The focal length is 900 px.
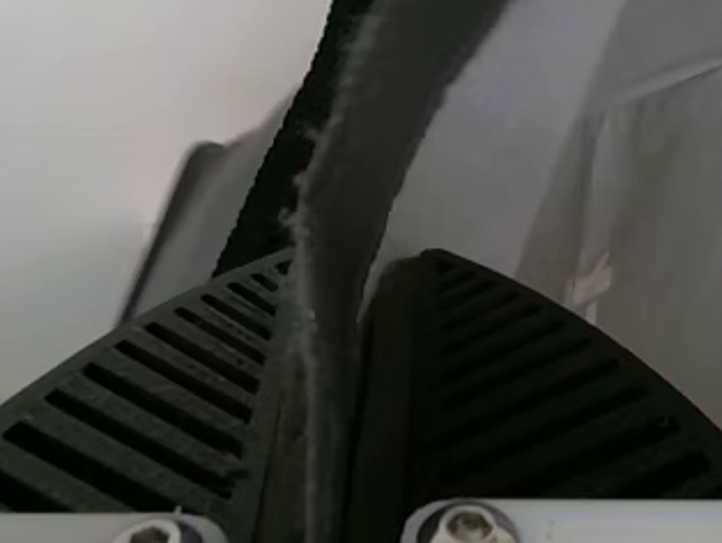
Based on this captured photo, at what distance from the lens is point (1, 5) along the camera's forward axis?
456 millimetres

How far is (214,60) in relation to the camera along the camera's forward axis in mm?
500

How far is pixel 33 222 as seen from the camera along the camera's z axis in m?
0.61

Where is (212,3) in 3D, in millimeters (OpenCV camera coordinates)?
(-77, -140, 464)

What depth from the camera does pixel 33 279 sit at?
671 millimetres

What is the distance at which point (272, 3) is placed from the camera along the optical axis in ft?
1.53

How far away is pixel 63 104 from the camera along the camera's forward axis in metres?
0.52

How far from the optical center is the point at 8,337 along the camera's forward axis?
0.73 m

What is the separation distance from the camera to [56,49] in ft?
1.59

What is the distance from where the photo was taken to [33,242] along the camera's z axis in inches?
24.89
